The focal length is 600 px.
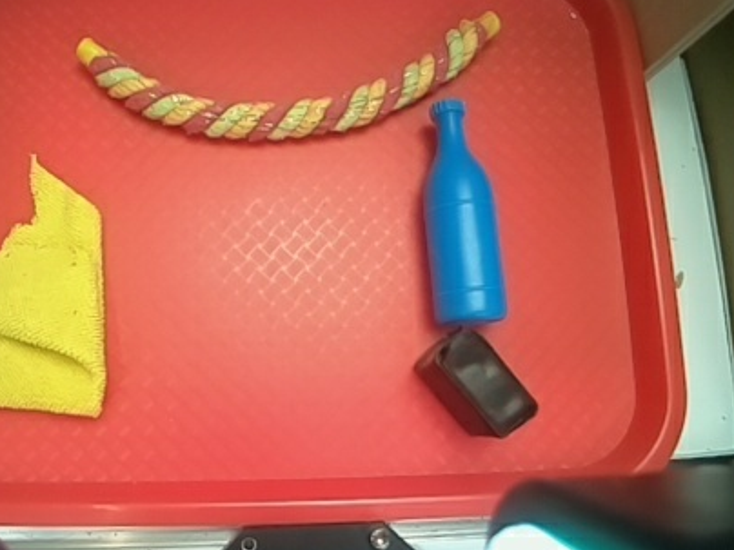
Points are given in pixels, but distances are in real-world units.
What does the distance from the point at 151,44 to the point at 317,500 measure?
246 millimetres

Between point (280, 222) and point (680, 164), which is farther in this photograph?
point (680, 164)

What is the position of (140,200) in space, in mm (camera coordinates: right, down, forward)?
(-112, -38, 291)

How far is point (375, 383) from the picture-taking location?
0.29 metres

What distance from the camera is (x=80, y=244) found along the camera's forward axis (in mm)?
276

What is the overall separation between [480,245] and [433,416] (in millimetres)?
85

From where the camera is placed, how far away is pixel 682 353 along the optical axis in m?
0.32

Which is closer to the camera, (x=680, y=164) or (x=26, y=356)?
(x=26, y=356)

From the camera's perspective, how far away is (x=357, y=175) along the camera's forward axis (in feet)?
1.03

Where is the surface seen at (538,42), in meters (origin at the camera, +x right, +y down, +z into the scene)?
(0.094, -0.127, 0.349)

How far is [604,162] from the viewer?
1.124 feet

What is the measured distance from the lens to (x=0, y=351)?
0.843 ft

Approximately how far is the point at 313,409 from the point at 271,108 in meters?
0.15

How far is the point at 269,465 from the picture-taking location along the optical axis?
27.8 cm

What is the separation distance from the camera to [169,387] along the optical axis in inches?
10.87

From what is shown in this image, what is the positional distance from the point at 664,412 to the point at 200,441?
22.9cm

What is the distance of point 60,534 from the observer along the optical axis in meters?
0.25

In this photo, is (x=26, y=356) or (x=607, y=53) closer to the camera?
(x=26, y=356)

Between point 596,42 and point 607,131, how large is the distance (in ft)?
0.17

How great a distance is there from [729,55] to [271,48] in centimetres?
24.5

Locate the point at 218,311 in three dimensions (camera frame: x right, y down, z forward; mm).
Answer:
(-71, 17, 288)
